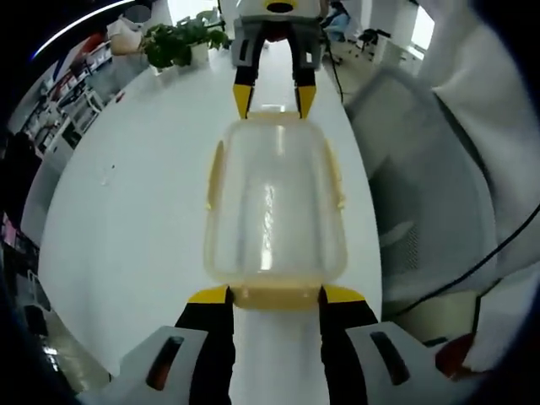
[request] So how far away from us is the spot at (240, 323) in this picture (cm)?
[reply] About 19.7 cm.
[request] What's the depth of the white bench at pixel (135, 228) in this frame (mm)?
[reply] About 258 mm.
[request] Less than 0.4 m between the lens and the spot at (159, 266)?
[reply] Yes.
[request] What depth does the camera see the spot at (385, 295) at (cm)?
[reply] About 21.1 cm.
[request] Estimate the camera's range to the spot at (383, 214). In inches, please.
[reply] About 10.6 in.
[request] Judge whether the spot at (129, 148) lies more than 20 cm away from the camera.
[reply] Yes.
